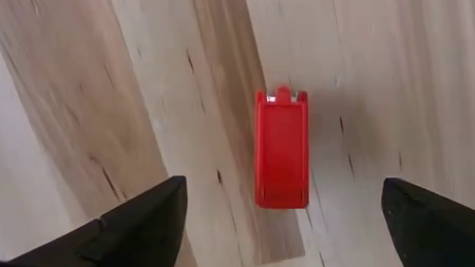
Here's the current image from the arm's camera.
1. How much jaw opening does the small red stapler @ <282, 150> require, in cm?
Roughly 1.7 cm.
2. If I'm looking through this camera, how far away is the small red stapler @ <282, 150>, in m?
The camera is 0.108 m from the small red stapler @ <282, 150>.
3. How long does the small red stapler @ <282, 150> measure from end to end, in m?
About 0.039 m, I think.
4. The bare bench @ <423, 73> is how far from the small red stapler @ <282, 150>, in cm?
~6.0 cm
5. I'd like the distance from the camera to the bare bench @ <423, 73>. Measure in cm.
I'd estimate 12.1 cm.
